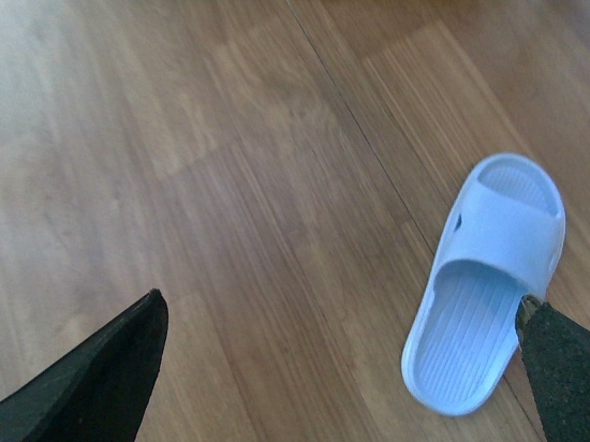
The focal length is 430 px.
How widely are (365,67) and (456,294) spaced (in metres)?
0.268

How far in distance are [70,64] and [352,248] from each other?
0.453 metres

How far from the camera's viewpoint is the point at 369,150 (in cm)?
46.0

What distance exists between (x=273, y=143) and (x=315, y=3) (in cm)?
18.5

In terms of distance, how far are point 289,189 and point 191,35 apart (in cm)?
24.7

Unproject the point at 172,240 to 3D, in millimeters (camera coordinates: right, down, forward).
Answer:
(-136, 22, 476)

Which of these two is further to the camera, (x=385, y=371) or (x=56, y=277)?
(x=56, y=277)

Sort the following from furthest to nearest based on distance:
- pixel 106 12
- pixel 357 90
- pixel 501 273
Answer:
pixel 106 12 → pixel 357 90 → pixel 501 273

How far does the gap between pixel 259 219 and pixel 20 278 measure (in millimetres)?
295

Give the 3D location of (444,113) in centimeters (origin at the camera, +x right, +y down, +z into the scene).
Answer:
(16.0, -11.5, 45.4)

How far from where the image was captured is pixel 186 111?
516 mm

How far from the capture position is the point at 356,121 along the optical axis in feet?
1.542

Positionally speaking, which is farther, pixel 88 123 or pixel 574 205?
pixel 88 123

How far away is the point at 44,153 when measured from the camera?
0.545 m

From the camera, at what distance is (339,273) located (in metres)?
0.437

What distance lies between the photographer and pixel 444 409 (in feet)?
1.218

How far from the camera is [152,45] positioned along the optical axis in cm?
55.1

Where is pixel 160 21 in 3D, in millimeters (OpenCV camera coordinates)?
(-176, -261, 557)

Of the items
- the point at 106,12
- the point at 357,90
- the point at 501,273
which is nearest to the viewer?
the point at 501,273

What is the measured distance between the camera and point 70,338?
0.472 metres

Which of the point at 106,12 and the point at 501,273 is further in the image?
the point at 106,12

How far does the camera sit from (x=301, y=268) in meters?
0.446

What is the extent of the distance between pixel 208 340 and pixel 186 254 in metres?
0.095
